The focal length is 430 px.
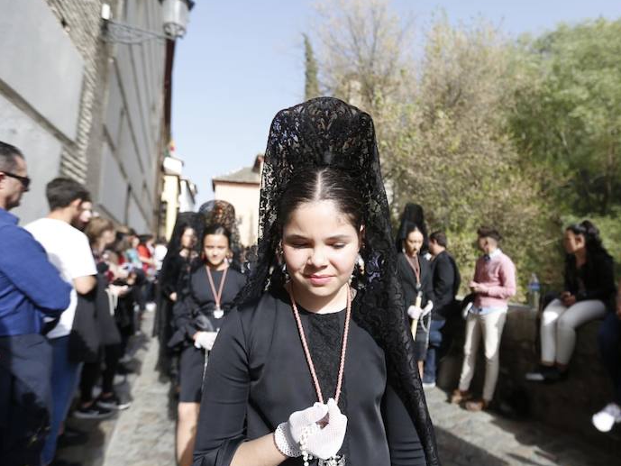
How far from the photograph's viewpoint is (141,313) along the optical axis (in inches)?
423

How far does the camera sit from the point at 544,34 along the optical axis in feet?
63.8

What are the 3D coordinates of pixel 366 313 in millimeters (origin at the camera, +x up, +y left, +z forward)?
(-278, -195, 1465)

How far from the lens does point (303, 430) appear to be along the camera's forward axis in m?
1.13

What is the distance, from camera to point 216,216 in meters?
4.15

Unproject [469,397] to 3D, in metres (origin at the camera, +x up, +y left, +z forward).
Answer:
(-2.14, -2.06, 5.36)

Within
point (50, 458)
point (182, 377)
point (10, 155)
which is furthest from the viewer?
point (182, 377)

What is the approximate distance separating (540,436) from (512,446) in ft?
1.46

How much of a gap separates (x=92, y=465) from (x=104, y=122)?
6.12m

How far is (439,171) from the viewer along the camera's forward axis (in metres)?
14.6

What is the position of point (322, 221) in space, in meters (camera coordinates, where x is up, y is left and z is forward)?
(0.03, -0.04, 1.29)

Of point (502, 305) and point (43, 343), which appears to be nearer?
point (43, 343)

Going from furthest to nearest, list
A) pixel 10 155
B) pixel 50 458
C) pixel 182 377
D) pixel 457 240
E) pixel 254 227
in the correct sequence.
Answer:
pixel 254 227 > pixel 457 240 > pixel 182 377 > pixel 50 458 > pixel 10 155

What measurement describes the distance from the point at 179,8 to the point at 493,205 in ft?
37.4

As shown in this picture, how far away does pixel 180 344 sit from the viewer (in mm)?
4114

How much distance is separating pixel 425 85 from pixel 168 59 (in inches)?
595

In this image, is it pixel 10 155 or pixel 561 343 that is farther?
pixel 561 343

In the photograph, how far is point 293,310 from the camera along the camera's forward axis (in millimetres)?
1440

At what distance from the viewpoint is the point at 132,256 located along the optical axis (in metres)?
8.98

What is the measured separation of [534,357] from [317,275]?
14.9 feet

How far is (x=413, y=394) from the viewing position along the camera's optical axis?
1366mm

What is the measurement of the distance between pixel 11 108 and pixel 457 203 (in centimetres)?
1283

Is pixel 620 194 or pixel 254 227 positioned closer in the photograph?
pixel 620 194
